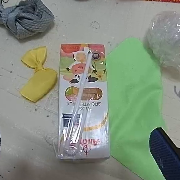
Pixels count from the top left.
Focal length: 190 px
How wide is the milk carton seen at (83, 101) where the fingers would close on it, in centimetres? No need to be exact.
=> 5cm.
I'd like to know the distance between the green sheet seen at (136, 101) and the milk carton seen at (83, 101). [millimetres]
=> 72mm.
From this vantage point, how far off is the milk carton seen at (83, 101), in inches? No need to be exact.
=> 7in.
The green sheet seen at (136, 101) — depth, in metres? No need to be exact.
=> 0.21m.
